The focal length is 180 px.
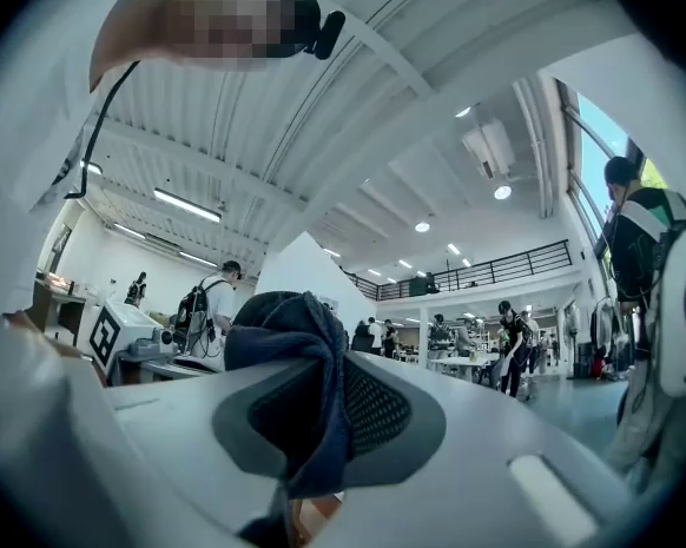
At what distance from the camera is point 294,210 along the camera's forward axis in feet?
7.57

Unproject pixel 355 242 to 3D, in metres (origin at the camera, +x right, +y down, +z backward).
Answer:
(0.704, -1.795, -9.922)

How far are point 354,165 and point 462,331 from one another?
15.729 ft

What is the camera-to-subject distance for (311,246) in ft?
16.31

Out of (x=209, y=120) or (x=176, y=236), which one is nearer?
(x=209, y=120)

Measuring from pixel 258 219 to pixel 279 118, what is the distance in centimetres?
201.1

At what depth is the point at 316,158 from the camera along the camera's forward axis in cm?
170.5

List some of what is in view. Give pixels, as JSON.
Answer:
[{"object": "cloth", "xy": [331, 390]}]

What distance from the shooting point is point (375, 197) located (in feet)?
21.78

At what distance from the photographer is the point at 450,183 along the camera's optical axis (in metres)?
5.26

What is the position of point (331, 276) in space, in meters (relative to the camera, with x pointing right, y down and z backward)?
(-0.331, 0.070, -5.271)

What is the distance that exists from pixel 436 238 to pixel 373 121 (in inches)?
279.98

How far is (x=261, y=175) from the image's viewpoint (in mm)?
1954

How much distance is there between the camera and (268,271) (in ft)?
12.10

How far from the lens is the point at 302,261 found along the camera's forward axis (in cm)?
455.6

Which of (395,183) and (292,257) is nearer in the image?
(292,257)

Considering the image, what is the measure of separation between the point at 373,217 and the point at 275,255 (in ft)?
17.79

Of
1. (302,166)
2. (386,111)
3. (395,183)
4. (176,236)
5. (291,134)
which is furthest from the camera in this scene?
(395,183)
